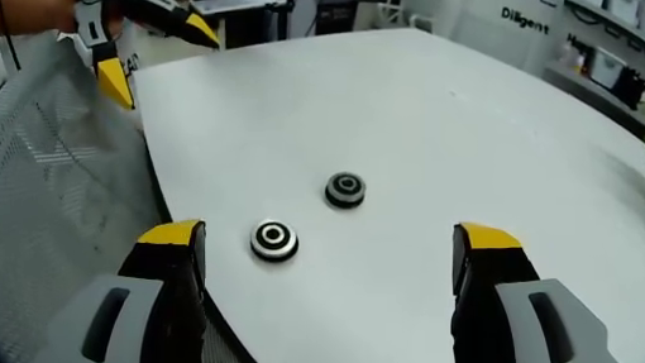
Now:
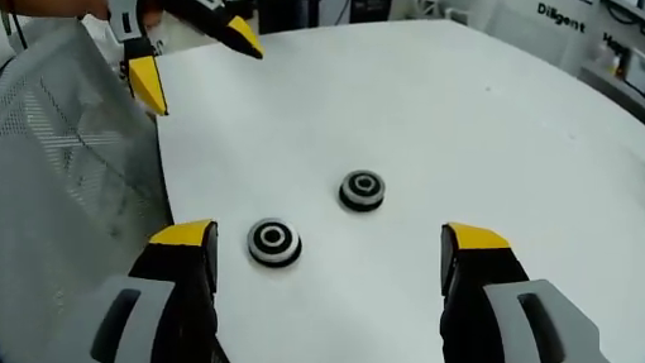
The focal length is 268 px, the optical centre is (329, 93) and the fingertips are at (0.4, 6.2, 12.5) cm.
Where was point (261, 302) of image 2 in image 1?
[266, 294]
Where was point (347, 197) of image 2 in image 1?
[332, 196]
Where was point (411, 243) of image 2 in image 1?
[394, 235]
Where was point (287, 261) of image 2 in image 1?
[286, 256]
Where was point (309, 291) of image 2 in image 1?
[308, 285]
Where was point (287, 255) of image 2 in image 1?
[286, 251]
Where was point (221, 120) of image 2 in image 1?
[205, 130]
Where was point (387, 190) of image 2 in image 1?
[367, 189]
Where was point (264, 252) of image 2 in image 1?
[266, 248]
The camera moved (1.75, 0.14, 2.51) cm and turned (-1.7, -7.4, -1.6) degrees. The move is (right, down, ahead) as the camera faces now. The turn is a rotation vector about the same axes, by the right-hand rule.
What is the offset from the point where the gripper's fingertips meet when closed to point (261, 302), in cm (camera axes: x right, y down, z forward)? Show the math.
Same point in image 1: (266, 294)
Lens distortion: large, but it has little effect on this depth
With the camera's turn undone = (266, 294) rotated by (1.7, 7.4, 1.6) degrees = (297, 276)
Shift in x = 297 - 261 = 36 px
Pixels from centre = 297 - 329 = -32 px
Depth = (focal length * move right - pixels from centre * move ahead) / shift = (268 * 1.75 - (-32) * 2.51) / 36 = (469 - (-80.32)) / 36 = 549.32 / 36 = 15.3 cm
Right of the camera ~ -5.2 cm
Down from the camera ~ 15.9 cm
From the fingertips = (right, down, depth) - fingertips = (-5.2, 15.9, 15.3) - (0.4, 6.2, 12.5) = (-5.6, 9.7, 2.8) cm
Between the fingers? no
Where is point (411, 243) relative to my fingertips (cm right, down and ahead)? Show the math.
Same point in image 1: (394, 235)
Lens distortion: too large to triangulate
Depth ~ 20.6 cm
Right of the camera ~ 7.4 cm
Down from the camera ~ 13.5 cm
From the fingertips = (right, down, depth) - fingertips = (7.4, 13.5, 20.6) - (0.4, 6.2, 12.5) = (7.0, 7.3, 8.1) cm
Between the fingers? no
